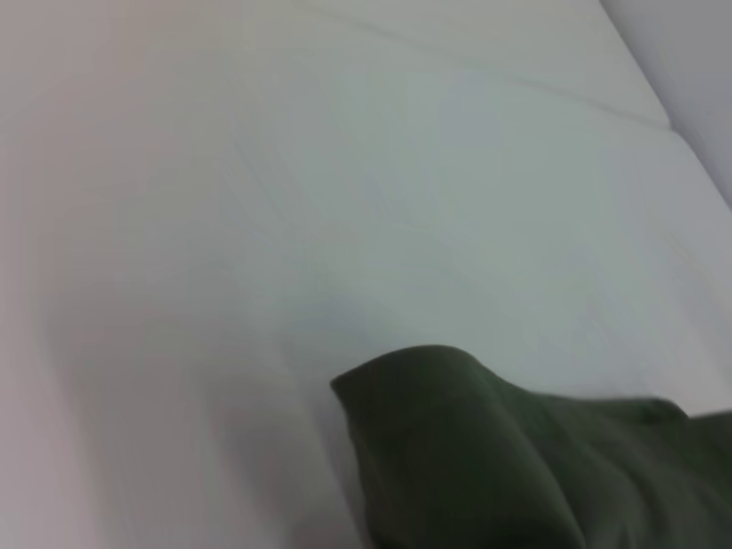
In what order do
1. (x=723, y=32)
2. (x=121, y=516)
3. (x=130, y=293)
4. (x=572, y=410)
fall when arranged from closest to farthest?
(x=121, y=516) < (x=130, y=293) < (x=572, y=410) < (x=723, y=32)

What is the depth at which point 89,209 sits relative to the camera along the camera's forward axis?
0.701ft

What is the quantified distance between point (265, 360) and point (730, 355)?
39.4 cm

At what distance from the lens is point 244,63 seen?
301mm

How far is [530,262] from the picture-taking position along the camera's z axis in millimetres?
375

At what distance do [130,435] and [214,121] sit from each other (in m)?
0.132

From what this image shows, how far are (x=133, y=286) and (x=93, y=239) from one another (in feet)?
0.060

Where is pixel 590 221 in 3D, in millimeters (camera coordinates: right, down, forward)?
(151, -37, 457)

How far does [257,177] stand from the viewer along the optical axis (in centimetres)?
27.0

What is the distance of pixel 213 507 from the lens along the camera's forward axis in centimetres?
19.1

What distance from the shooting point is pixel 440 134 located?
384 millimetres

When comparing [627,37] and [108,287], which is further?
[627,37]

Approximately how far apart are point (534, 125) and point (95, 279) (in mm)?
353

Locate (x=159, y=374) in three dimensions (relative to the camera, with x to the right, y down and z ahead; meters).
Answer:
(-0.057, 0.028, 0.201)

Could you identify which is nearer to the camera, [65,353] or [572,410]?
[65,353]

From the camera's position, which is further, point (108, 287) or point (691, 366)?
point (691, 366)

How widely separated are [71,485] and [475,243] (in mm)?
230

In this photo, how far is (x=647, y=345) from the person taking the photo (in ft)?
1.363

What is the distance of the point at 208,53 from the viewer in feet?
0.948

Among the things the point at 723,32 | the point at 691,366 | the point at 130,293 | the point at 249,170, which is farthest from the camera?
the point at 723,32

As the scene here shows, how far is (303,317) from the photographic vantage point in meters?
0.248

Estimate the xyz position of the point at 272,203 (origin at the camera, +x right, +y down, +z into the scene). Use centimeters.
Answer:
(-3.3, -2.9, 26.8)
